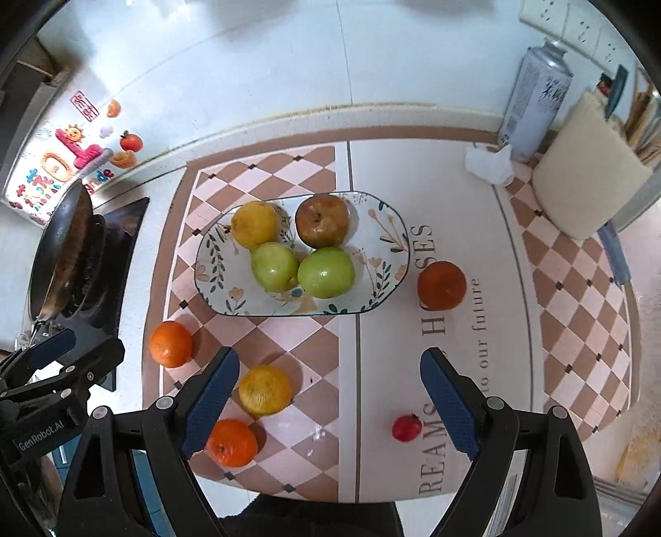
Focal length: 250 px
What is the depth value of the yellow citrus near (264, 389), in mm?
233 millimetres
How much distance separates the camera from the checkered mat near (313, 343), in mm?
294 millimetres
Quick one: depth of the small red fruit near (407, 427), in mm?
226 millimetres
Estimate depth: the point at (490, 462). I need it in mm.
44 millimetres
Work out how far the small red fruit near (407, 427) is from the point at (182, 362). I need it in mm.
285 millimetres
please estimate depth for the dark orange near (441, 284)
I need it in mm.
243 millimetres
How far from the camera would you say the yellow fruit near (254, 223) is, in mm?
284 millimetres
